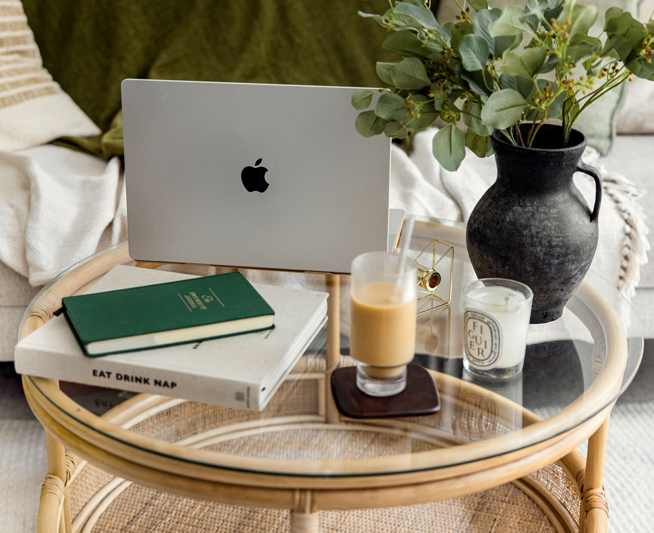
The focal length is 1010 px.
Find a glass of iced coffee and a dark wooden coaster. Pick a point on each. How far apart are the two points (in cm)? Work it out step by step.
Glass of iced coffee: pixel (382, 321), depth ≈ 101.9 cm
Dark wooden coaster: pixel (385, 405), depth ≈ 103.9 cm
Offset across the image ≈ 8.8 cm
Depth offset = 103.9 − 101.9 = 2.0 cm
Total distance = √(offset across the image² + depth offset²) = √(8.8² + 2.0²) = 9.0 cm
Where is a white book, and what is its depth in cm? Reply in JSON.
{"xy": [187, 362], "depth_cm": 104.7}
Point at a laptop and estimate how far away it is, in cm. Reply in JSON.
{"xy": [251, 175], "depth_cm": 130.9}
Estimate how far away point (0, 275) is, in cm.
173.8
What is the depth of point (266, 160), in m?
1.30
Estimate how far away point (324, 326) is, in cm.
122.2
